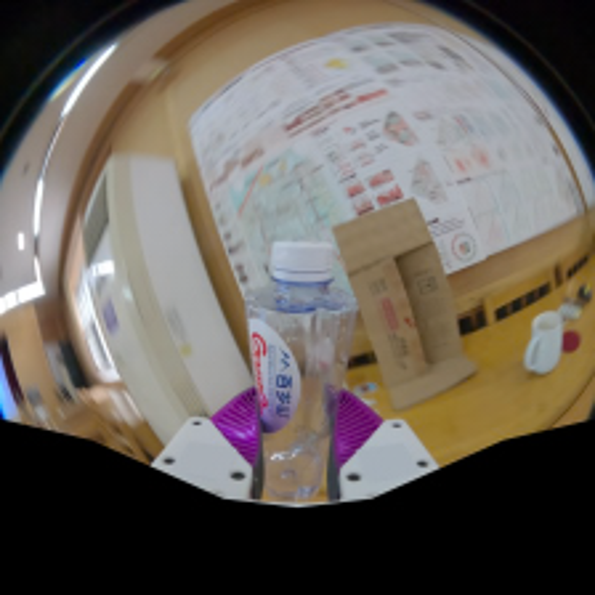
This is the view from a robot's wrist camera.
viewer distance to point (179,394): 60.8 cm
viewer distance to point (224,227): 86.2 cm
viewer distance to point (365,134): 58.2 cm
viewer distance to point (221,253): 89.5 cm
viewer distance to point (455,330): 46.6 cm
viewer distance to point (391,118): 52.9 cm
